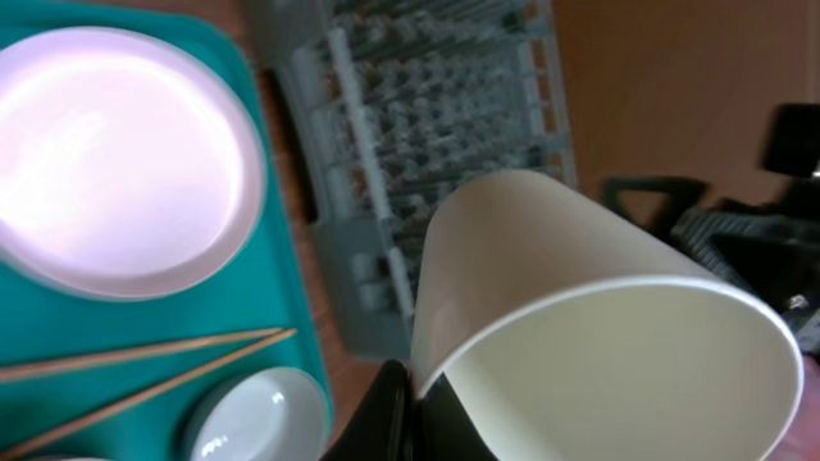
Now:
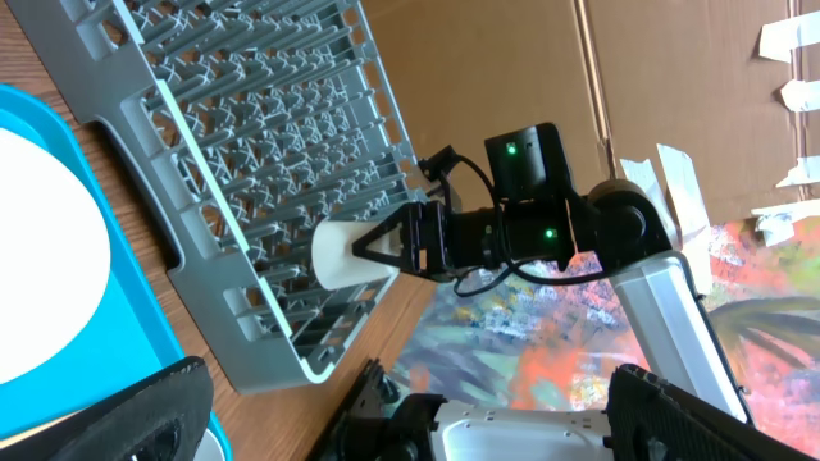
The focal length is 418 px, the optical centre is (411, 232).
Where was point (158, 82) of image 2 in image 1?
[330, 34]
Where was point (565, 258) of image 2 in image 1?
moved
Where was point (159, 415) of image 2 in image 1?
on the gripper
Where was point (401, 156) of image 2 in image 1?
[552, 149]
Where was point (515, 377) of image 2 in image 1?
hidden
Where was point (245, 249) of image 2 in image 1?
[381, 216]
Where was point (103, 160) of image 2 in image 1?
[269, 108]
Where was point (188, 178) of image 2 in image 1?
[341, 135]
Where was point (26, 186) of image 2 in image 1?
[206, 121]
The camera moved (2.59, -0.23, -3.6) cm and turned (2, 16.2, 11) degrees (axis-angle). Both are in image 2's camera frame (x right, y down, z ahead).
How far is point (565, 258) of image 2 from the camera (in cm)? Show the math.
In image 1: it moved, so can't triangulate
Estimated depth ~ 38.3 cm
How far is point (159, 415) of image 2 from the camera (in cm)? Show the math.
In image 1: it moves with the camera, so can't triangulate
Estimated depth ~ 7.6 cm
